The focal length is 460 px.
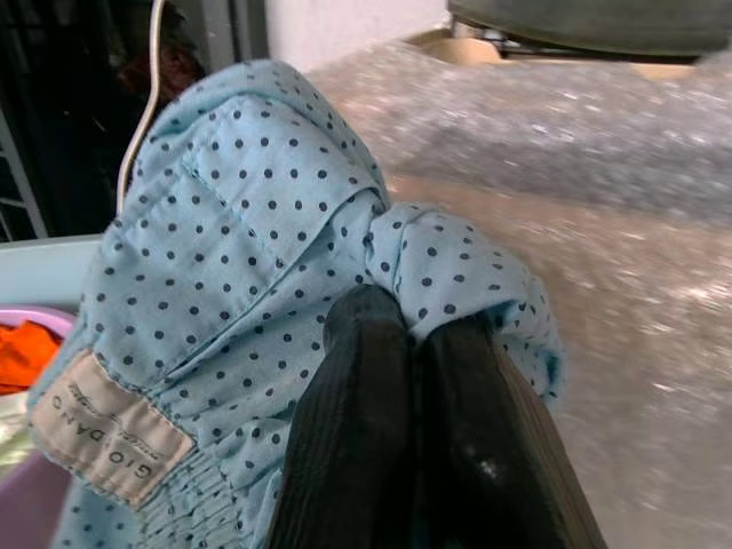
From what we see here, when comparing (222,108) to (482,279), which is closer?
(482,279)

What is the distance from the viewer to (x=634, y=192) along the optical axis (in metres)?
0.208

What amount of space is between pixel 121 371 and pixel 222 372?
23 mm

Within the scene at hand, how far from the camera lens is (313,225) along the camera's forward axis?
108 mm

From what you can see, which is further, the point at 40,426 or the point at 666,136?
the point at 666,136

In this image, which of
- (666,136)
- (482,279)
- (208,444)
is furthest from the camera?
(666,136)

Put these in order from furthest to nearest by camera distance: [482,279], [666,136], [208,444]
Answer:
[666,136] > [208,444] > [482,279]

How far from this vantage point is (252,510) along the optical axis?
4.11 inches

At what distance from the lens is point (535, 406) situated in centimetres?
6.5

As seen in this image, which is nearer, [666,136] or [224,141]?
[224,141]

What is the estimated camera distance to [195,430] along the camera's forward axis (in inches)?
4.29

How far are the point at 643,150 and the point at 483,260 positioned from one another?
17.5cm

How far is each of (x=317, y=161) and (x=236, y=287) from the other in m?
0.036

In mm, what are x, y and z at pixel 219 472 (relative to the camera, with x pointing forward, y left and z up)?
(108, 34, -48)

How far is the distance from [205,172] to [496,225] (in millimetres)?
140

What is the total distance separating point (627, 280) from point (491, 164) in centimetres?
8.4

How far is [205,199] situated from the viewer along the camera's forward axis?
0.119 m

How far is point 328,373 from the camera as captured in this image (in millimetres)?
67

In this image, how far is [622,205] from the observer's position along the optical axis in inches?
8.17

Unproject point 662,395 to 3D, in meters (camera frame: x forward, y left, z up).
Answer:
(0.194, -0.124, -0.053)

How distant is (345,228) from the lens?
107mm

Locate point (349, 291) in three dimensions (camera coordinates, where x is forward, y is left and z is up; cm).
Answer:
(9.8, 0.4, -0.5)

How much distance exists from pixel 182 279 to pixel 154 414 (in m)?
0.033
